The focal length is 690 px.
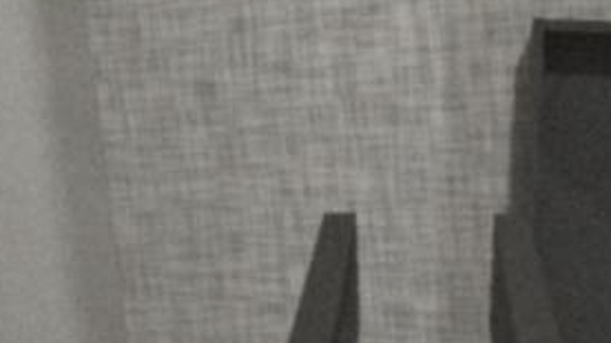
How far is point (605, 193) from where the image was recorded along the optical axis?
252 mm

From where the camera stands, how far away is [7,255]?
1.373 metres

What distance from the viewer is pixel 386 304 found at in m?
0.303

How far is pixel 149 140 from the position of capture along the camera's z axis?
335 mm
